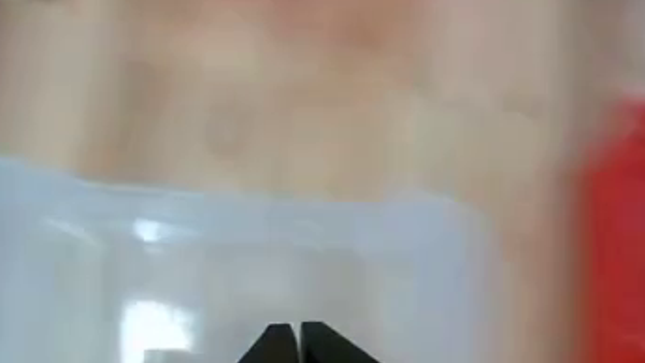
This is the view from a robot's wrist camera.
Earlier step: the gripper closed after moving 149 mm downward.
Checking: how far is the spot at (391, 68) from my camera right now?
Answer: 34.6 centimeters from the camera.
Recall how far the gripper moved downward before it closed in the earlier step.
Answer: The gripper moved 149 mm downward before closing.
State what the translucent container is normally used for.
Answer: Holding or storing things.
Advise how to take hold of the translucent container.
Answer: Grip its rim gently.
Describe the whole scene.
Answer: A translucent, whitish container with bright reflections fills the lower left, in front of a blurry light-brown surface. Part of a red object shows at the right edge, and the dark tips of a gripper are at the bottom.
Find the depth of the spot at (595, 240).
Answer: Somewhere near 33.9 centimeters.
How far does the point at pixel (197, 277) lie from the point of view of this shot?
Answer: It's roughly 30.3 centimeters from the lens.
